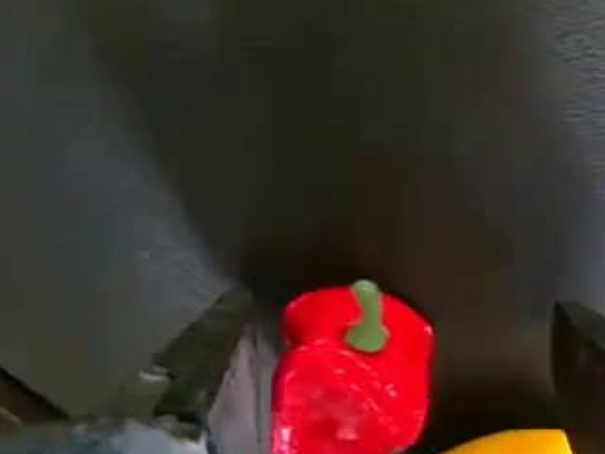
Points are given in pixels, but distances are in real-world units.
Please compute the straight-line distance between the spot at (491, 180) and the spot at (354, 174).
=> 23 millimeters
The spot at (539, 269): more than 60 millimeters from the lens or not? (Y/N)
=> Y
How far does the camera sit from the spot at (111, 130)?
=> 112 millimeters
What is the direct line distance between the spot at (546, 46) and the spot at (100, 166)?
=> 78 millimeters
